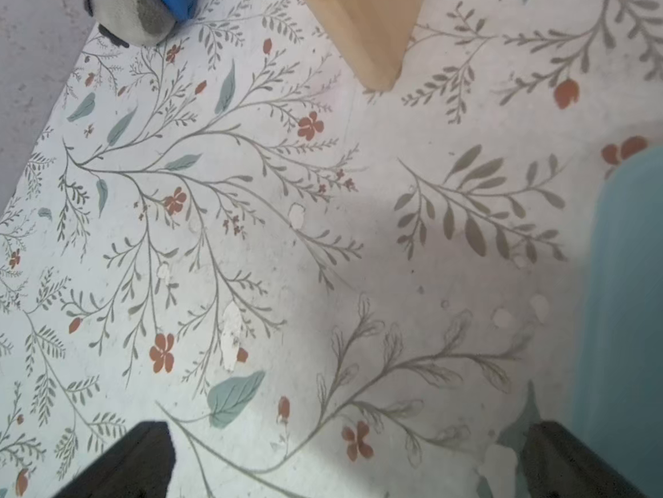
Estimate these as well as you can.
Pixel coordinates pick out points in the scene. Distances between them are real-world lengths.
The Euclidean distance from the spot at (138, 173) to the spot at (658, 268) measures 26.0 centimetres.
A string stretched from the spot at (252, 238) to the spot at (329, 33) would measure 9.1 centimetres.
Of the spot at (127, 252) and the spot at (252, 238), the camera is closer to the spot at (252, 238).
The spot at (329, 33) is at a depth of 14.0 centimetres.
